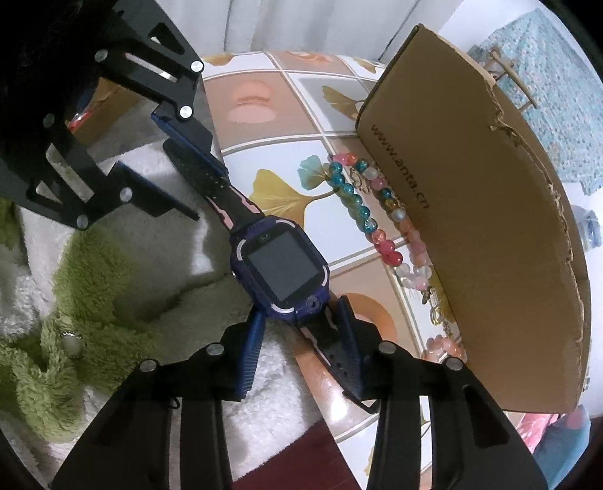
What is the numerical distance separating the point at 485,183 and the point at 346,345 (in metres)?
0.142

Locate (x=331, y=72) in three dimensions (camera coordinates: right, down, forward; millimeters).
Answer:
(43, -225, 229)

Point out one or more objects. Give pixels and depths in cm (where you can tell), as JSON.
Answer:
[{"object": "brown cardboard box wall", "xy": [490, 226], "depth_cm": 12.7}, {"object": "dark blue smartwatch", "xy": [283, 268]}, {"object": "green fluffy cloth", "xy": [87, 271]}]

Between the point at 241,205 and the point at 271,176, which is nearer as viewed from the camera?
the point at 241,205

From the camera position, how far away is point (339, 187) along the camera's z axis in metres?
0.171

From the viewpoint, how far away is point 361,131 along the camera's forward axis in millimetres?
196

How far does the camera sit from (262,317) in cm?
11.6

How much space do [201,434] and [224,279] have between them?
0.108 metres

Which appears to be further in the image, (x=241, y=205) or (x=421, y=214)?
(x=421, y=214)

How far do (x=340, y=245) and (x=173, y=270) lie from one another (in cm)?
11.4

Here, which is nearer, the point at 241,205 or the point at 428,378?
the point at 428,378

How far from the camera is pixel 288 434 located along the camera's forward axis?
0.396ft

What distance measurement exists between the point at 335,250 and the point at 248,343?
85 mm

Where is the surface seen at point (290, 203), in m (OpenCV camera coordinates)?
(-0.005, -0.032, 0.156)

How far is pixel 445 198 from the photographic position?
0.506 ft

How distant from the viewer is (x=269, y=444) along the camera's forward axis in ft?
0.387

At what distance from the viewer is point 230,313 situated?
0.140 meters

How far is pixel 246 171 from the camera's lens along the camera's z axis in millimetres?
156
